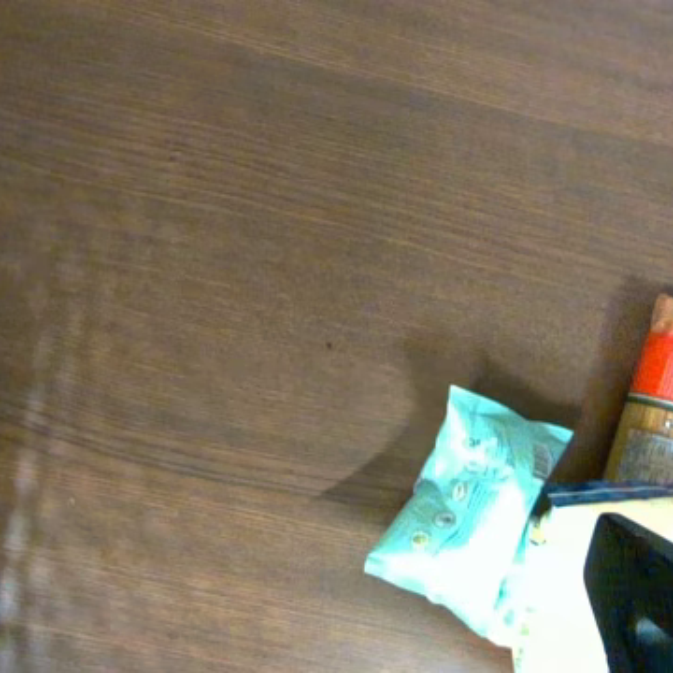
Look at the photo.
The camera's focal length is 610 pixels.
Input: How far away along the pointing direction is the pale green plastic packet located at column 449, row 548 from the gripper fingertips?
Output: Roughly 17.7 centimeters.
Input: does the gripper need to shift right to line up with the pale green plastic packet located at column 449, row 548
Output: yes
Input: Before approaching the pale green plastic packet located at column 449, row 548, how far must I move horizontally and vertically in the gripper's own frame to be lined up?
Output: 8.6 centimeters to the right, then 17.7 centimeters down.
